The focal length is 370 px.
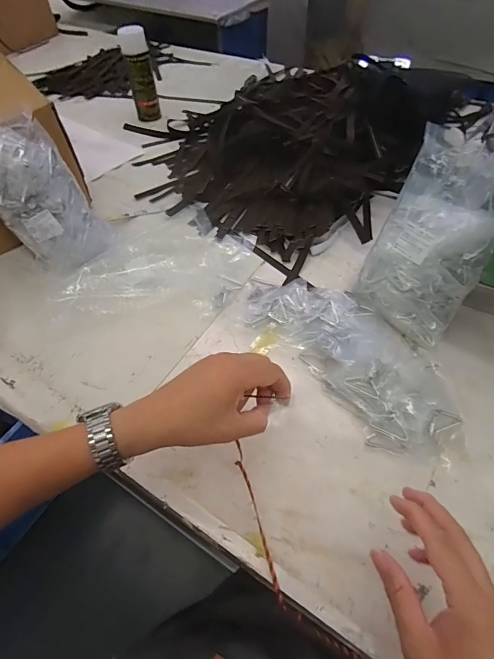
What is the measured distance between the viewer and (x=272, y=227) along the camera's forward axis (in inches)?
27.31

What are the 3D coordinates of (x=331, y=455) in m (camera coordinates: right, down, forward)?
(0.101, 0.152, 0.449)

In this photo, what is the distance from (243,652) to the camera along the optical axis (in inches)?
15.50

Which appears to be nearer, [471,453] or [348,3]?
[471,453]

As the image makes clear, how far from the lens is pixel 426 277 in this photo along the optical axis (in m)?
0.491

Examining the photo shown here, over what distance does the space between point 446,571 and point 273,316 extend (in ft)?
1.206

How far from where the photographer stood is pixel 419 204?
0.515 metres

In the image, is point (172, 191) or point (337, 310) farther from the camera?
point (172, 191)

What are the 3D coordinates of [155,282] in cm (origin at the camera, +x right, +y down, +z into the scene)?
(-15.6, -8.0, 63.7)

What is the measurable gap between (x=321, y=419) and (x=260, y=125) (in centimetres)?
65.4

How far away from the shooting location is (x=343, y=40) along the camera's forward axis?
1.786 m

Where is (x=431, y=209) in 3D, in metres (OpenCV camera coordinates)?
(0.249, -0.162, 0.505)

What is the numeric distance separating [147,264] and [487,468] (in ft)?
1.901

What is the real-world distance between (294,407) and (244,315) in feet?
0.556

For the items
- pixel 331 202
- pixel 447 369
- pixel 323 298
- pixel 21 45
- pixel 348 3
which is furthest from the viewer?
pixel 348 3

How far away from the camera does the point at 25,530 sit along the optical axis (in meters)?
1.070

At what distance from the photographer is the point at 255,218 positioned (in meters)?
0.728

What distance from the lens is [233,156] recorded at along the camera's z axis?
0.816m

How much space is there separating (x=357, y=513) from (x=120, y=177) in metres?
0.816

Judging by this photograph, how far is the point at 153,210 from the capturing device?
0.769m

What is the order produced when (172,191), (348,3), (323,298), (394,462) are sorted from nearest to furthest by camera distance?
(394,462)
(323,298)
(172,191)
(348,3)

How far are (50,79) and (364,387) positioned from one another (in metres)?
1.385
